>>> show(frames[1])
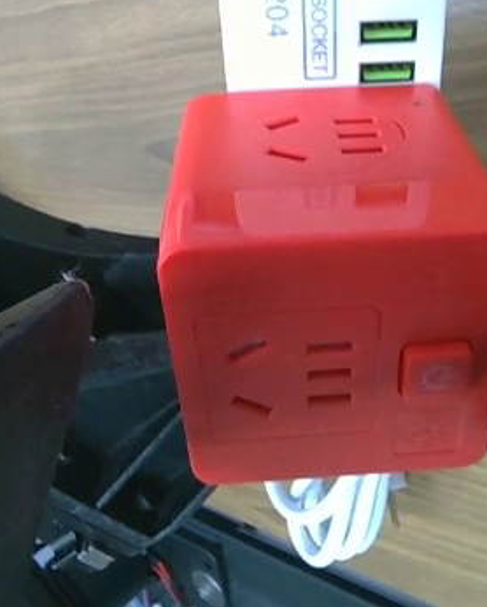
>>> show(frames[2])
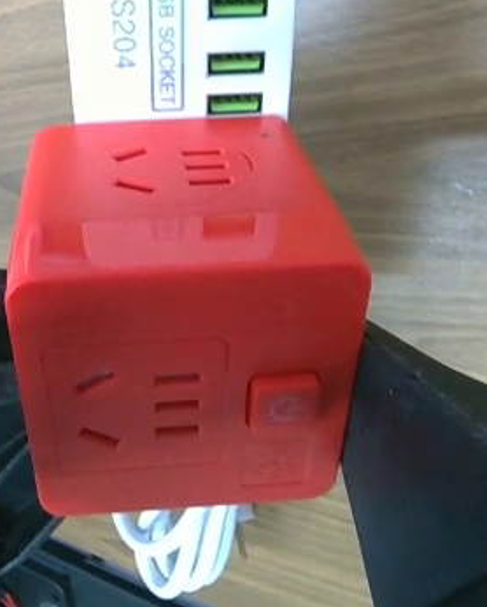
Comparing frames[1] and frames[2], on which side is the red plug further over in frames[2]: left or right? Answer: left
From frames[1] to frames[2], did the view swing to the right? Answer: yes
